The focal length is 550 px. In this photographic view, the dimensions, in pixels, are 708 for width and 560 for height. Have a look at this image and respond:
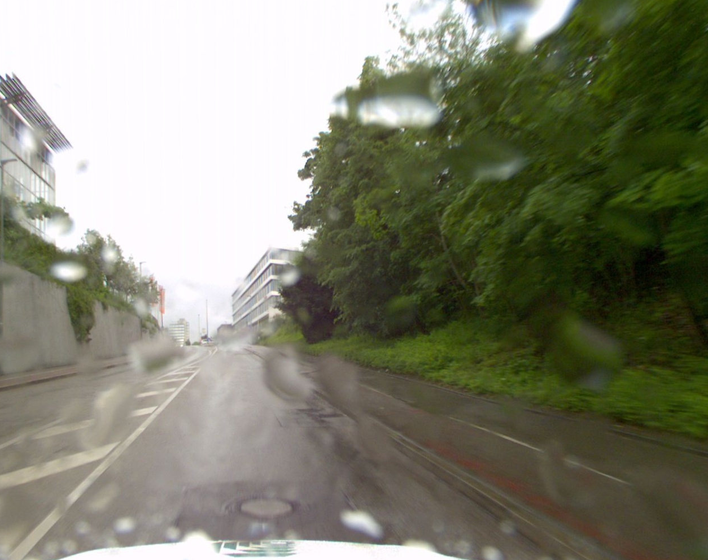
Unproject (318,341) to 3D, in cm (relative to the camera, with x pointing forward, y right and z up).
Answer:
(3799, -273, -427)

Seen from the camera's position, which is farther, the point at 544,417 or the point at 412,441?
the point at 544,417

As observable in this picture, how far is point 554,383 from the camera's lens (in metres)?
10.1

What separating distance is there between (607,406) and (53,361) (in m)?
23.4

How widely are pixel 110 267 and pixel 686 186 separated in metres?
42.2

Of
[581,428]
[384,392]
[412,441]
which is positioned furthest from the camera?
[384,392]

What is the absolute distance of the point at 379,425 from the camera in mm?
8409

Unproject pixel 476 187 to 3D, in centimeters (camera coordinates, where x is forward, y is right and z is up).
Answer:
(942, 180, 140)

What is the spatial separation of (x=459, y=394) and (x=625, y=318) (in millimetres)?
4860

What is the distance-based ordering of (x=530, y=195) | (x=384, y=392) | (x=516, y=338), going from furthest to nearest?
1. (x=516, y=338)
2. (x=384, y=392)
3. (x=530, y=195)

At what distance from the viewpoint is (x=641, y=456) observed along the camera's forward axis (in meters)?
6.38

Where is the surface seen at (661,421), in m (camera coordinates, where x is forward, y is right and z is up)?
(7.56, 3.67, -1.78)

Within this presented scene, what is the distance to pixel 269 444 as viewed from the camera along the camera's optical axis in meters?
7.33

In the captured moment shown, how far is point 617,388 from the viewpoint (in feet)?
27.5

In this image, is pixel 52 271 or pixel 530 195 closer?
pixel 530 195

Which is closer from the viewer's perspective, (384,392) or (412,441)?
(412,441)

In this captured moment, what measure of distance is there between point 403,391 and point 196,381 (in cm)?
774

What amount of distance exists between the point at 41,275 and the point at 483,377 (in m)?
20.9

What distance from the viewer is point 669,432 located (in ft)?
24.1

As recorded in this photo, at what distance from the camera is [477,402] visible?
10919mm

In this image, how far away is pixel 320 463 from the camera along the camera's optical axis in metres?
6.41

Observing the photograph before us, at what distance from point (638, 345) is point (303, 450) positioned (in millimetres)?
7569

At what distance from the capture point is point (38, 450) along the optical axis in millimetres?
6578
